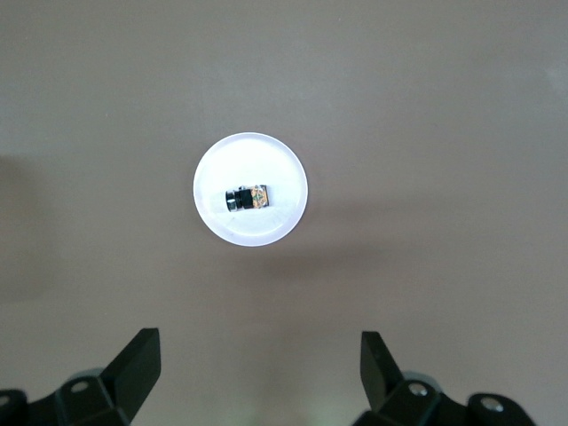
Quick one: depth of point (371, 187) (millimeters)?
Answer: About 573 millimeters.
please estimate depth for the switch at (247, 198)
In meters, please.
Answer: 0.557 meters.
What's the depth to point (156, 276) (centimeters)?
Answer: It's 60.5 centimeters away.
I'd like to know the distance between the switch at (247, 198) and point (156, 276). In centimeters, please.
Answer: ~22.0 centimeters
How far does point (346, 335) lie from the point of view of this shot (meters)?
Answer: Close to 0.622 meters.
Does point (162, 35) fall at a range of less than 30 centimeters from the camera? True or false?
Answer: false
